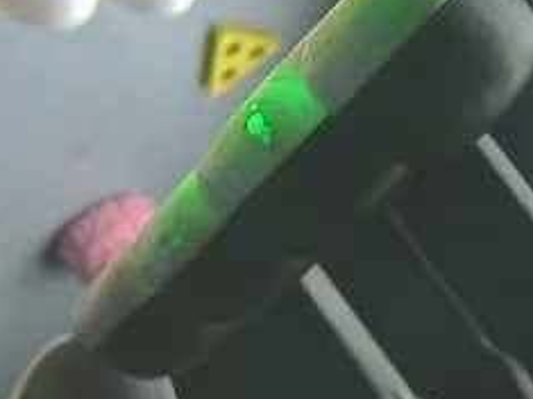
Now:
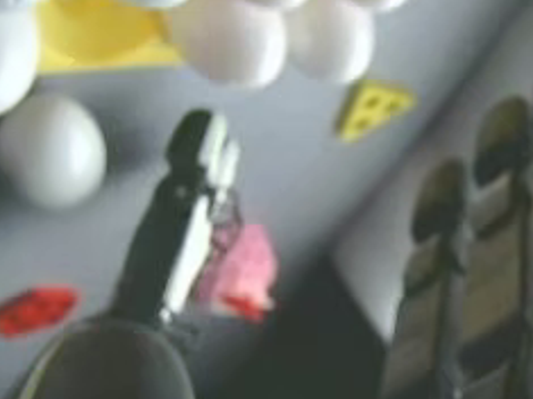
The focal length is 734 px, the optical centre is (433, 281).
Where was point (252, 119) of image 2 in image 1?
[105, 77]
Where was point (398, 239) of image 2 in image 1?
hidden
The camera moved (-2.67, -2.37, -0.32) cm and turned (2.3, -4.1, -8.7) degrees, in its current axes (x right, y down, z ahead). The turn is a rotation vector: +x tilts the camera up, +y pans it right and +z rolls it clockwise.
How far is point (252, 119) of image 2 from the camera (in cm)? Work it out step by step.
In image 1: (105, 77)
Lens distortion: small
With the camera's turn undone = (105, 77) rotated by (-2.3, 4.1, 8.7) degrees = (200, 72)
Parallax in x = 200 - 252 = -52 px
Pixels from centre = 200 - 433 = -233 px
Depth = (focal length × move right - pixels from centre × move ahead) / parallax = (734 × (-2.67) - (-233) × (-0.32)) / (-52) = (-1959.78 - 74.56) / (-52) = -2034.34 / (-52) = 39.1 cm
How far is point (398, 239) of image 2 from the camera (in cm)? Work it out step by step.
In image 1: hidden, so can't triangulate
Depth ≈ 56.5 cm
